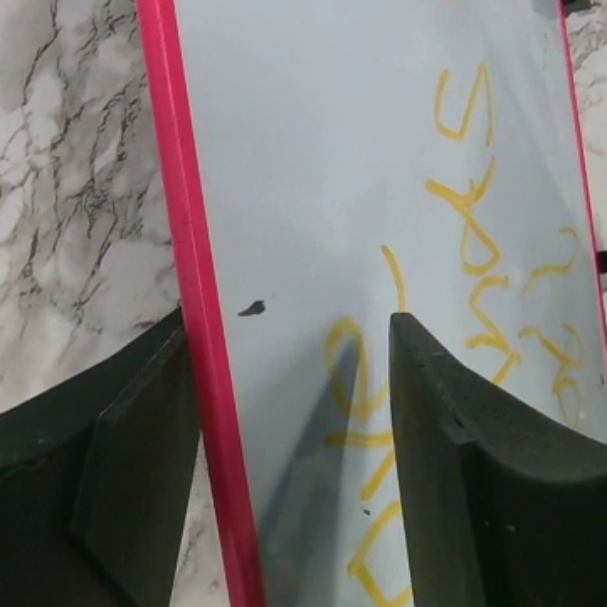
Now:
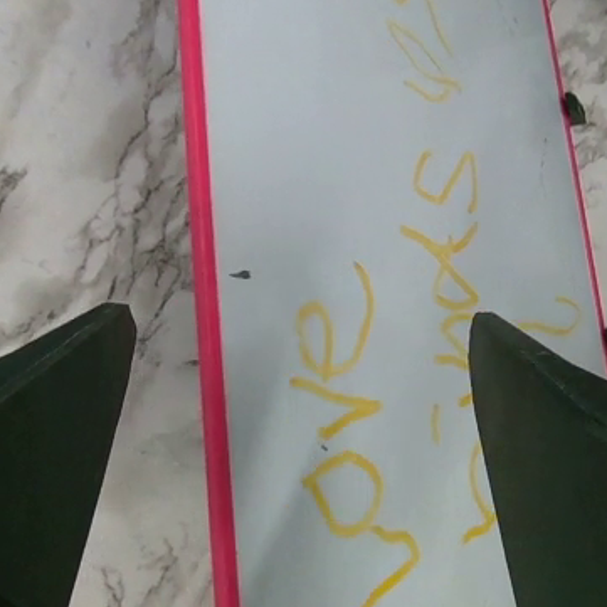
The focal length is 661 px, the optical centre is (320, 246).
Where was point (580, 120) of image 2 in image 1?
[585, 1]
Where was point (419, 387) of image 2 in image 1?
hidden
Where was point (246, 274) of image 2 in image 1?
moved
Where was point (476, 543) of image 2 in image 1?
hidden
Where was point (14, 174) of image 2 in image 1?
out of view
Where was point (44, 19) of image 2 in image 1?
out of view
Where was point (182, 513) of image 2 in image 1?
hidden
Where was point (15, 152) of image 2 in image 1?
out of view
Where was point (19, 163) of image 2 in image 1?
out of view
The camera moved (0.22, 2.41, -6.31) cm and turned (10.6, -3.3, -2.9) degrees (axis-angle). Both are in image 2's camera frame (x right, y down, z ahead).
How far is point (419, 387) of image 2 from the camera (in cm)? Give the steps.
In image 1: hidden, so can't triangulate
Depth ~ 25.3 cm
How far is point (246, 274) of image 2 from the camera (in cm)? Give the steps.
In image 1: it moved, so can't triangulate
Depth ~ 20.2 cm
